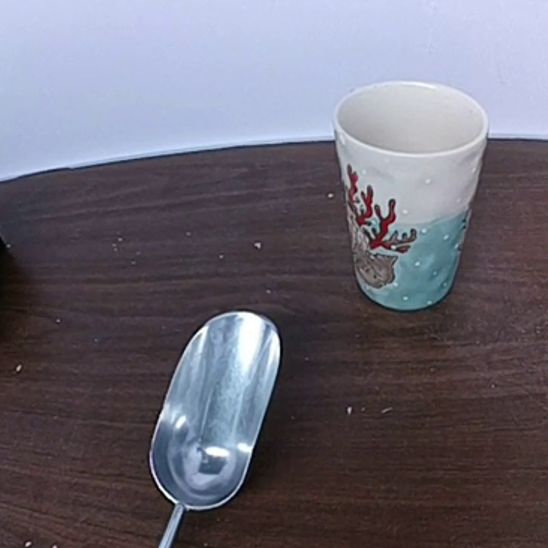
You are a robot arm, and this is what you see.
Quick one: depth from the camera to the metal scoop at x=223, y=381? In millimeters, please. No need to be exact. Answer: Approximately 288 mm
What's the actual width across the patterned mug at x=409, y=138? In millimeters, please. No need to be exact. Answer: Approximately 76 mm
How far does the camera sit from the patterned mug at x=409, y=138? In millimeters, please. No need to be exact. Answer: Approximately 317 mm
